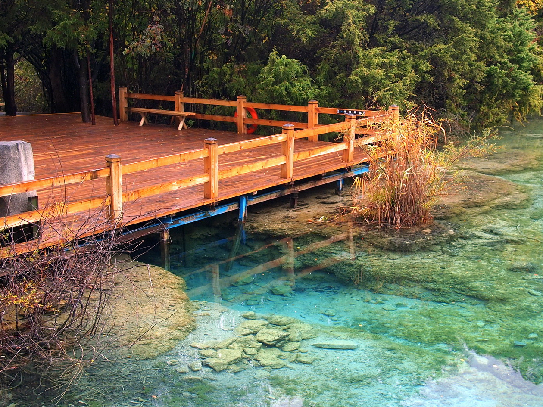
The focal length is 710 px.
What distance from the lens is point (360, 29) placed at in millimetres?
16799

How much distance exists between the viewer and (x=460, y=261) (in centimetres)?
971

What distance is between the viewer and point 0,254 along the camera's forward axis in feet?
23.4

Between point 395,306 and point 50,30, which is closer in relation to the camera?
point 395,306

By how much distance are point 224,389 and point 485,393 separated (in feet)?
7.64

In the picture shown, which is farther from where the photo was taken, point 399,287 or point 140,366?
point 399,287

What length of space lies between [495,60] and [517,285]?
12.2 meters

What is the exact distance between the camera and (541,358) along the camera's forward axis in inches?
274

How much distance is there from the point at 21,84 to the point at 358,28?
52.3ft

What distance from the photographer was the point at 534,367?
679 centimetres

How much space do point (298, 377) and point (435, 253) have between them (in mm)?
4083

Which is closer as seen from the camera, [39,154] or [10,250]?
[10,250]

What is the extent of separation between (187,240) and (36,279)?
4.23 m

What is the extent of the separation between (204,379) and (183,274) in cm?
312

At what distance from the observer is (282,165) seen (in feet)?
38.7

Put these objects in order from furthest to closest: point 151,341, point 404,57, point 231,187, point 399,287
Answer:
point 404,57 → point 231,187 → point 399,287 → point 151,341

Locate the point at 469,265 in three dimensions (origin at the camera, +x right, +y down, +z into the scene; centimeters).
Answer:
(268, 84, 954)

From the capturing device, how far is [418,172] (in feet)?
36.3

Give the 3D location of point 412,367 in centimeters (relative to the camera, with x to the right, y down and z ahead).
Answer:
(135, 157, 683)

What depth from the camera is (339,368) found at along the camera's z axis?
679cm

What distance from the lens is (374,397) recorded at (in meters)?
6.27

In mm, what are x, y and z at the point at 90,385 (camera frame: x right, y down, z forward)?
(-1582, 1596, 6433)

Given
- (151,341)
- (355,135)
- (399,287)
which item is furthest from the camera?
(355,135)
